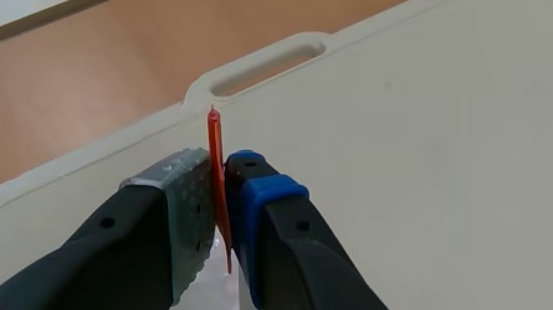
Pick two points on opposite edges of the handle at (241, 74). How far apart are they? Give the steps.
Physical size ≈ 13.2 cm
Opposite edges: (185, 99), (328, 36)
Size in pixels = √((328 − 185)² + (99 − 36)²) = 156 px
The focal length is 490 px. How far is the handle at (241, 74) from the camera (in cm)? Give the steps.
Distance from the camera = focal length × physical size / size in pixels = 490 × 13.2 / 156 = 41.5 cm
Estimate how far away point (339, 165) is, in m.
0.343
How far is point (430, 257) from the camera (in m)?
0.302
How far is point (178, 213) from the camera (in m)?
0.108
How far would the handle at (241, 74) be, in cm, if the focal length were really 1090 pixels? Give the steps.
Distance from the camera = focal length × physical size / size in pixels = 1090 × 13.2 / 156 = 92.2 cm
